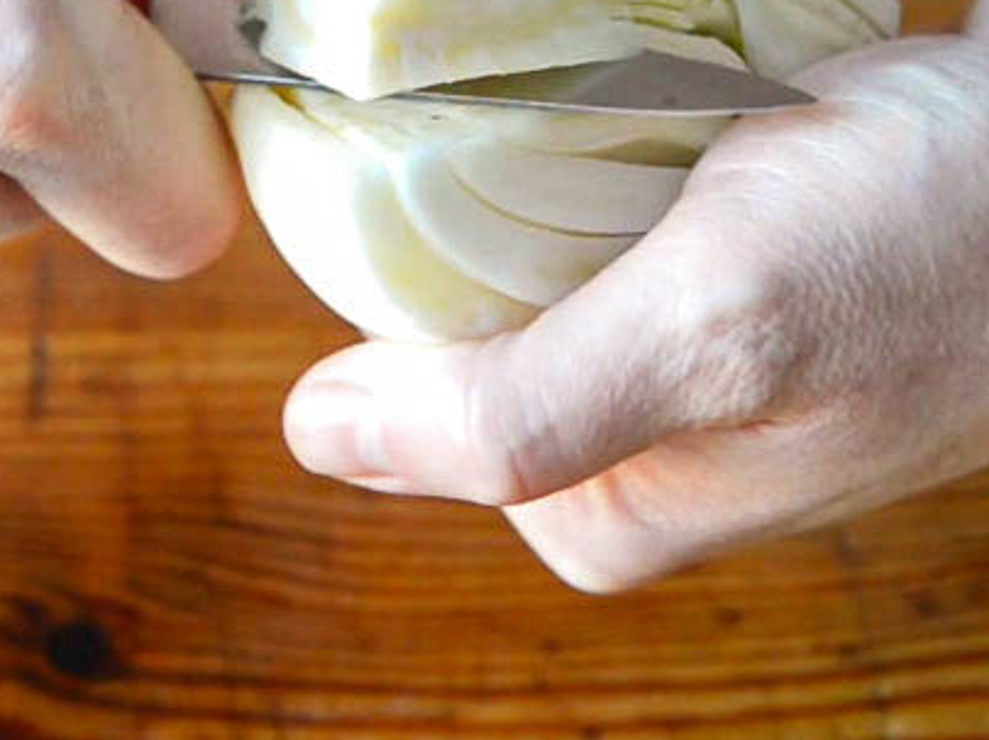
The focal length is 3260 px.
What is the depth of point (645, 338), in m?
0.41
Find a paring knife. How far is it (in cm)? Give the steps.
Pixel: (550, 86)
Edges: (152, 23), (809, 103)
Size in pixels = sqrt((809 - 152)^2 + (103 - 23)^2) = 662 px
True size ≈ 8.6 cm
Distance = focal length * true size / size in pixels = 3260 * 8.6 / 662 = 42.4 cm
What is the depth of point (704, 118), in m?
0.43
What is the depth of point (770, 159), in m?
0.42
